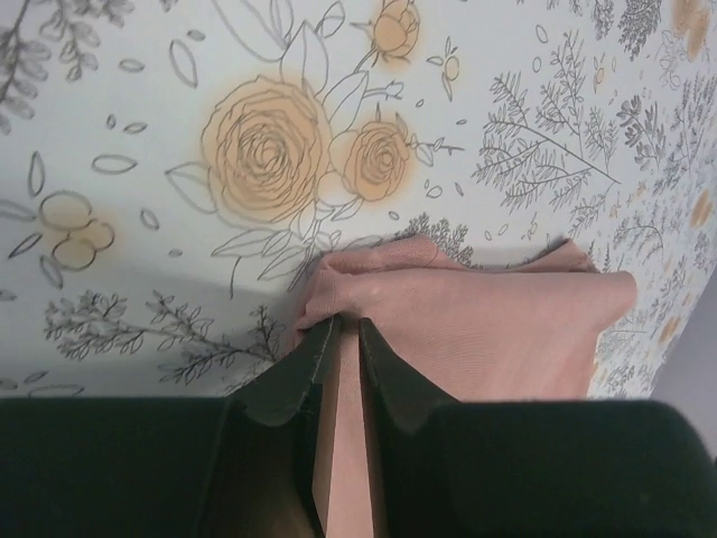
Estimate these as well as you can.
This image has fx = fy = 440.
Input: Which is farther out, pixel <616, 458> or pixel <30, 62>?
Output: Pixel <30, 62>
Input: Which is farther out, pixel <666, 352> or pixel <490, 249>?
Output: Pixel <666, 352>
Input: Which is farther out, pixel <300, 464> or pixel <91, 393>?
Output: Pixel <91, 393>
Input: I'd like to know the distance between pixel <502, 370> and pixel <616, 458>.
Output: 20.3cm
